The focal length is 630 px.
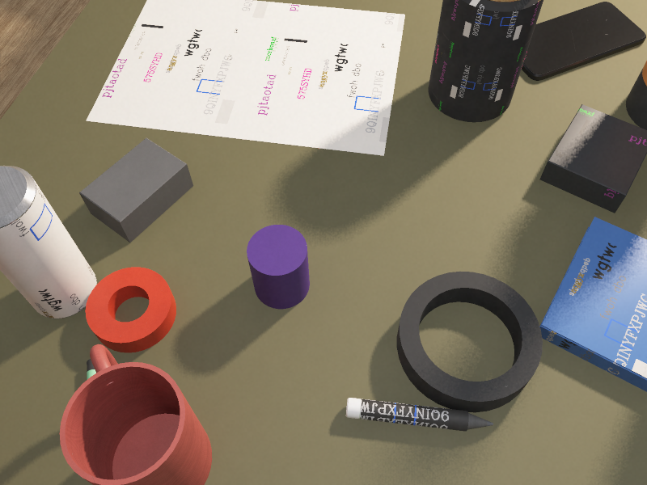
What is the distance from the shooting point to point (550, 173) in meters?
0.56

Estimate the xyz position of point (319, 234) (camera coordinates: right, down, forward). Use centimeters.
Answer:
(-0.3, -0.7, 54.3)

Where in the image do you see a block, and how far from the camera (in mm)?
(137, 189), 532 mm

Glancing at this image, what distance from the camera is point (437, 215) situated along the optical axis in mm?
553

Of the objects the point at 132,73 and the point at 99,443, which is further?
the point at 132,73

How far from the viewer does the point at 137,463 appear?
17.20 inches

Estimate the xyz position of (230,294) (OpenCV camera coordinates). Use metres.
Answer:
(-0.076, 0.043, 0.513)

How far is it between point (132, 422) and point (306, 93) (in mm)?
360

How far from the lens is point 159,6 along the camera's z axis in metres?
0.72

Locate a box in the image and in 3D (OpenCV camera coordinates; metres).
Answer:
[597,158], at (0.241, -0.074, 0.550)

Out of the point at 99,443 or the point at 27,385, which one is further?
the point at 27,385

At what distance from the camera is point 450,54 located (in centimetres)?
55.5

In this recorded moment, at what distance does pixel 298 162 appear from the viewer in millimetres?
588

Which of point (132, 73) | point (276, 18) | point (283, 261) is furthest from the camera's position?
point (276, 18)

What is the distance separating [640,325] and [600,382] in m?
0.05

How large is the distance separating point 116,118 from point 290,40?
8.08 inches

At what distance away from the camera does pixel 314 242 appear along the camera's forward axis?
1.770 ft

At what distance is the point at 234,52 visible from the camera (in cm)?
67.3

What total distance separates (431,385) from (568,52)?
407mm
